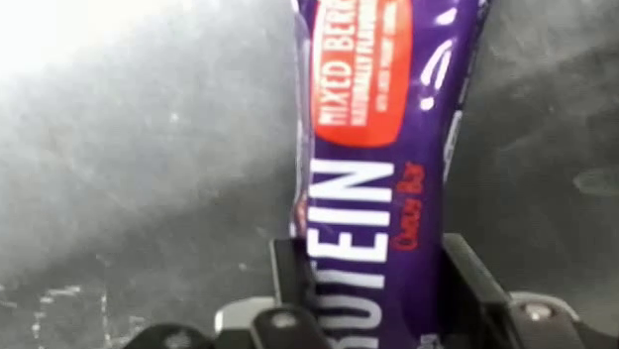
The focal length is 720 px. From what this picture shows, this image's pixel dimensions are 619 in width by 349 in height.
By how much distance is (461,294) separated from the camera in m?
0.15

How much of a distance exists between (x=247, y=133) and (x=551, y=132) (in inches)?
2.90

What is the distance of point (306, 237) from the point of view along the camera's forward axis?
0.504 ft

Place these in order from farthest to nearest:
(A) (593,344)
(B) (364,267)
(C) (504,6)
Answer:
1. (C) (504,6)
2. (B) (364,267)
3. (A) (593,344)

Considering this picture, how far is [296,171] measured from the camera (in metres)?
0.19

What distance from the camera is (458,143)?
183mm

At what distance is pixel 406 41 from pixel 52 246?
112 mm

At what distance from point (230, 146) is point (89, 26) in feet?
0.15

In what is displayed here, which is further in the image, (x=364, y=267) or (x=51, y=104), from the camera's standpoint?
(x=51, y=104)

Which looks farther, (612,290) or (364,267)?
(612,290)

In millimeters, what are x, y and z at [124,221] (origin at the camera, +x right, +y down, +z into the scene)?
(-50, 13, 191)

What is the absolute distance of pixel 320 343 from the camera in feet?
0.38

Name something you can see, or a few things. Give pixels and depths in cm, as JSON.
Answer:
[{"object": "purple snack", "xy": [374, 135], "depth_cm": 14.5}]

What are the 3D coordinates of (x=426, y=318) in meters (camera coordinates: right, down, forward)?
(0.025, 0.031, 0.156)

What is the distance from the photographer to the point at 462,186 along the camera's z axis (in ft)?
0.61

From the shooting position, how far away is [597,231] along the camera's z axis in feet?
0.61

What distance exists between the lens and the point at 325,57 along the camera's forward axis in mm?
142

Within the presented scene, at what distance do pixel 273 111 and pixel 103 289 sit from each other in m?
0.07
